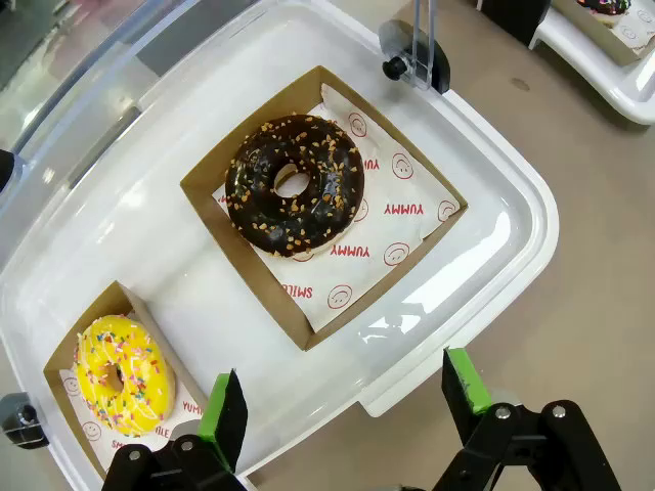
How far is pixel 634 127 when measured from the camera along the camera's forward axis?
0.736 ft

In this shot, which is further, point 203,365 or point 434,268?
point 203,365

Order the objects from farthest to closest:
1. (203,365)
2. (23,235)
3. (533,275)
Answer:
(23,235), (203,365), (533,275)

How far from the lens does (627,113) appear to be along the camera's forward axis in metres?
0.202

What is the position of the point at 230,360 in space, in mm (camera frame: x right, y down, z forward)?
(-68, 77, 248)

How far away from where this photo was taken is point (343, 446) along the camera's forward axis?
0.758ft

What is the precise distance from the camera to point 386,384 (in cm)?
20.9

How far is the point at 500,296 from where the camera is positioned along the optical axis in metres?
0.204

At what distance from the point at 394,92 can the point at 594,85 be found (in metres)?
0.163

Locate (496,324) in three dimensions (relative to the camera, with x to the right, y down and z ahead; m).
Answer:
(0.113, 0.049, 0.226)

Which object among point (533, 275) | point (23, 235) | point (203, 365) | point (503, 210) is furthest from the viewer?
point (23, 235)

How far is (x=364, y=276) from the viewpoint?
0.235m

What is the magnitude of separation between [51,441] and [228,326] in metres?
0.228

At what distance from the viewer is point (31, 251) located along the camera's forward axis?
0.948 ft

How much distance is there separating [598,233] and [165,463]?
0.950ft

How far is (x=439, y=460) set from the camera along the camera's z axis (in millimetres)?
219

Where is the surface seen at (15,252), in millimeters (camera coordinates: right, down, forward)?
(-316, 1, 281)

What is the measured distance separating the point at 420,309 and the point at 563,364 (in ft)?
0.378

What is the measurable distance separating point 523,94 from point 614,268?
0.492ft

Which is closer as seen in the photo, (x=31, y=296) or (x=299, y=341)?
(x=299, y=341)

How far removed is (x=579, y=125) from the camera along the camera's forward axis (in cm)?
23.3

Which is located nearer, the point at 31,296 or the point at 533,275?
the point at 533,275

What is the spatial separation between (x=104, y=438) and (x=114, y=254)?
6.43 inches
